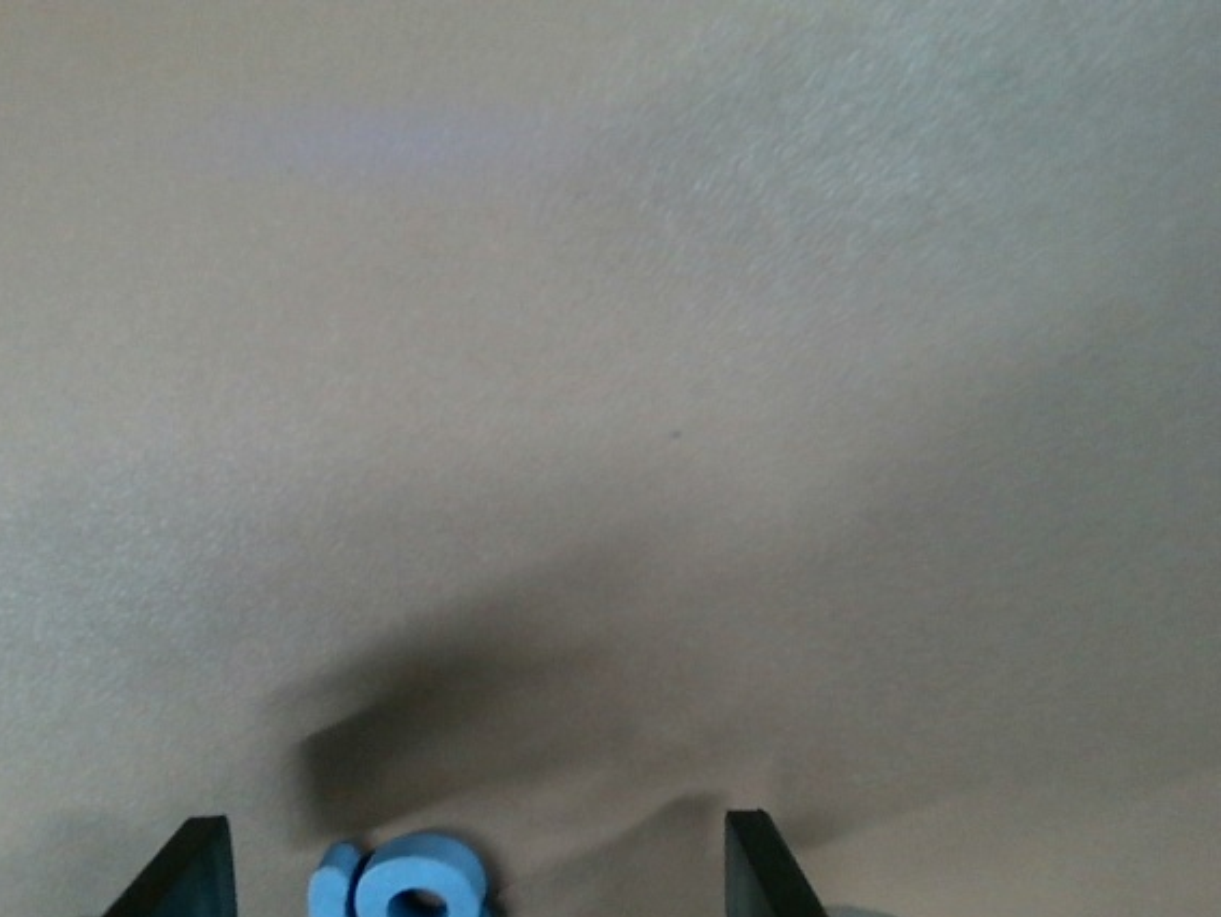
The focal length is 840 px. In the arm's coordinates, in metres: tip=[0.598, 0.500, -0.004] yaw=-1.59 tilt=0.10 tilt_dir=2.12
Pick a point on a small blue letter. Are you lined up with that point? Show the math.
Small blue letter: at (404, 909)
Going straight down, the gripper lands at: (480, 825)
Gap right in the picture ≈ -0.015 m
Gap up in the picture ≈ -0.015 m
Picture right, in the arm's axes = (cos(yaw), sin(yaw)) = (cos(-1.59), sin(-1.59)) = (-0.019, -1.000)
Picture up, in the arm's axes = (-sin(yaw), cos(yaw)) = (1.000, -0.019)
Move = gap right * picture right + gap up * picture up = -0.015 * (-0.019, -1.000) + (-0.015) * (1.000, -0.019) = (-0.015, 0.015) m
New position = tip + move = (0.598, 0.500) + (-0.015, 0.015) = (0.583, 0.515) m
Length of the move = sqrt((-0.015)^2 + 0.015^2) = 0.021 m
Lined up (within 0.02 m)? 0.021 >= 0.02, so no
